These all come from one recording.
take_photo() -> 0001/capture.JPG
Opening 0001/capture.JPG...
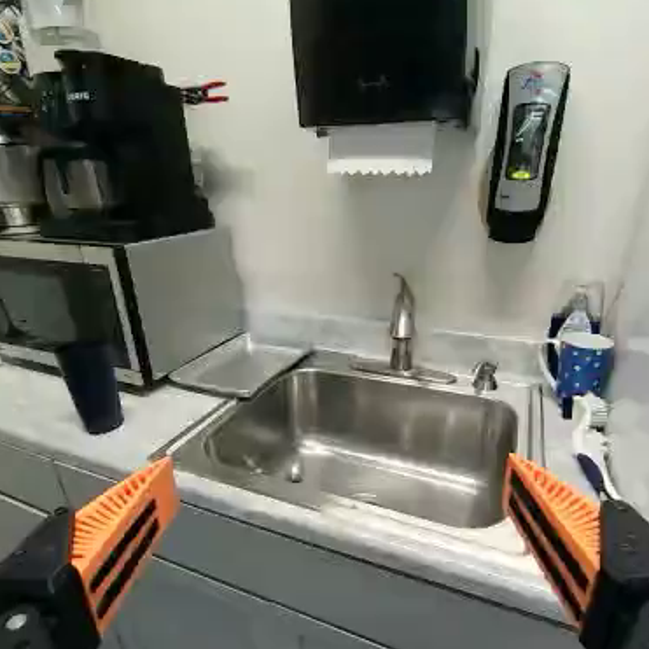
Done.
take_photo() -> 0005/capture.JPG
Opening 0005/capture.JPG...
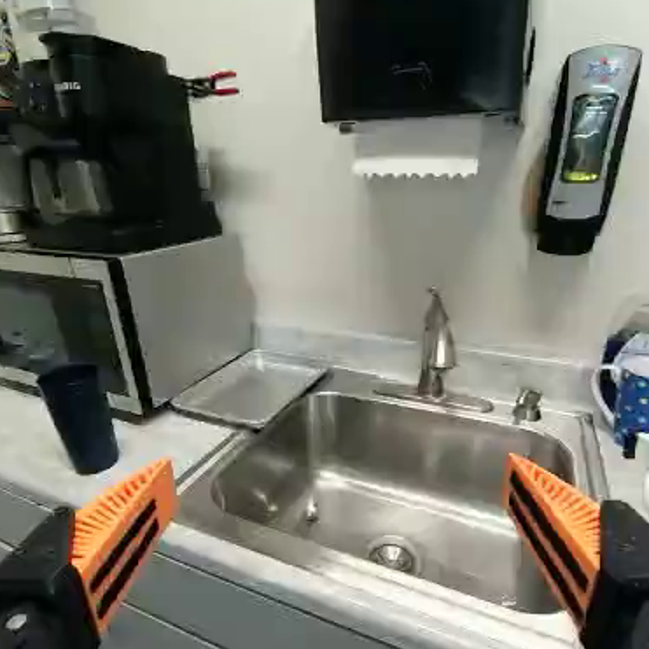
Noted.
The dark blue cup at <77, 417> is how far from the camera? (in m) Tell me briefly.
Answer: In this image, the depth of the dark blue cup at <77, 417> is roughly 0.612 m.
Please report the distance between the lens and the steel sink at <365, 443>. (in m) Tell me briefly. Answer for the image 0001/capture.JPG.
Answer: From where the picture was taken, the steel sink at <365, 443> is about 0.977 m away.
